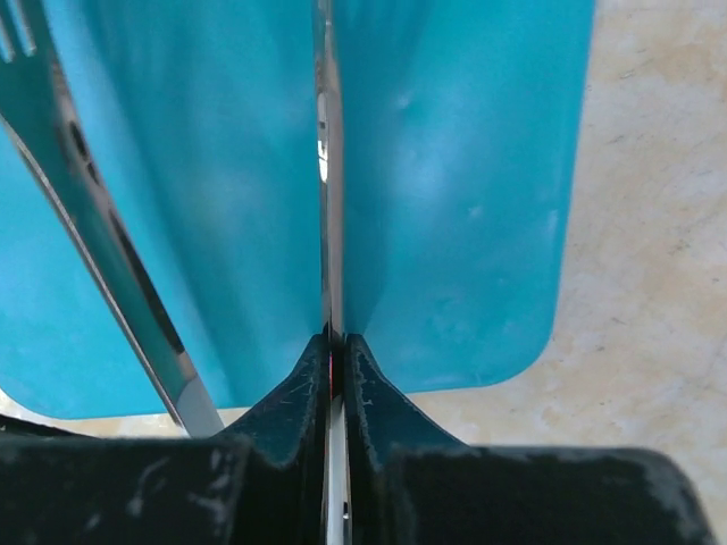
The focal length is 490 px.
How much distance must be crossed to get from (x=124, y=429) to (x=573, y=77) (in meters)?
0.190

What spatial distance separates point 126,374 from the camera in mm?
161

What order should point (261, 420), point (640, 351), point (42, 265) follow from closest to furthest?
point (261, 420) → point (42, 265) → point (640, 351)

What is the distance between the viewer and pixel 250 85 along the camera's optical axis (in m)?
0.122

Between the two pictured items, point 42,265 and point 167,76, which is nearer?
point 167,76

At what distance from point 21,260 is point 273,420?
10.9 cm

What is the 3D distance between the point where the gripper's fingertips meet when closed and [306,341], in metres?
0.014

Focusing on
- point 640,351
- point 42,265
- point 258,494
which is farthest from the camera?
point 640,351

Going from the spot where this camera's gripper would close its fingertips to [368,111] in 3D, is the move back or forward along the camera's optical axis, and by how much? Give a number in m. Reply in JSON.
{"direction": "back", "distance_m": 0.021}

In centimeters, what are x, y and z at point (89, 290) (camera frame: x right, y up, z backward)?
(-8.3, -0.5, -14.7)

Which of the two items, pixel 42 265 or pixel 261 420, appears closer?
pixel 261 420

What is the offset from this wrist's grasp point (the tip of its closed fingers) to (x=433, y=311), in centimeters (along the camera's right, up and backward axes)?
(2.9, 0.9, -0.7)

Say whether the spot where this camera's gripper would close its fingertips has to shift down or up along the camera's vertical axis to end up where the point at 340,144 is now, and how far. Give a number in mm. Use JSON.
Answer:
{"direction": "up", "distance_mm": 55}

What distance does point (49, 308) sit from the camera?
149 millimetres

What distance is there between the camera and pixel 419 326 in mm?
157

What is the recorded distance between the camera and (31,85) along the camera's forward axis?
108 mm

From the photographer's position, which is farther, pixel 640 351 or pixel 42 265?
pixel 640 351

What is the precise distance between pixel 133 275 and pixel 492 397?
0.432 ft

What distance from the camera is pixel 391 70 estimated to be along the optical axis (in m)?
0.123

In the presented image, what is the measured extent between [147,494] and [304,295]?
0.119 metres

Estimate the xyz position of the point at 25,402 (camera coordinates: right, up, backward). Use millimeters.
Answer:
(-114, -44, -162)

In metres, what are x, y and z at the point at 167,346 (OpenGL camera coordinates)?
(-0.057, -0.022, -0.142)

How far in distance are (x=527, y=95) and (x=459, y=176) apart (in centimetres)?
2.7

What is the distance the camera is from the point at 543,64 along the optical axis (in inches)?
4.93

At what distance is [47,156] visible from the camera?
112mm

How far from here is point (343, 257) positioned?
146mm

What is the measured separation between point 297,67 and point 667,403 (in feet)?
0.601
